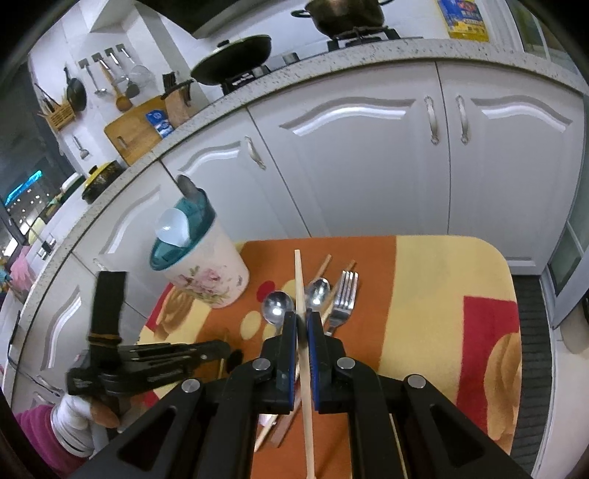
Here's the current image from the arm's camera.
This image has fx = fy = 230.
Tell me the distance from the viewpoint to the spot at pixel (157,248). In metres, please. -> The camera is 0.30 metres from the spot at pixel (157,248).
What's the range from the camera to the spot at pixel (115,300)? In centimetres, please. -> Close to 14 centimetres.
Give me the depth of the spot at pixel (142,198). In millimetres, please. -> It's roughly 647 millimetres from the lens.
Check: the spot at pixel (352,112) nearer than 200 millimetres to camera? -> no
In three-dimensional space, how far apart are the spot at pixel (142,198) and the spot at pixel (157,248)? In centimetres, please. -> Close to 53 centimetres.
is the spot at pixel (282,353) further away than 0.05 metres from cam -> yes
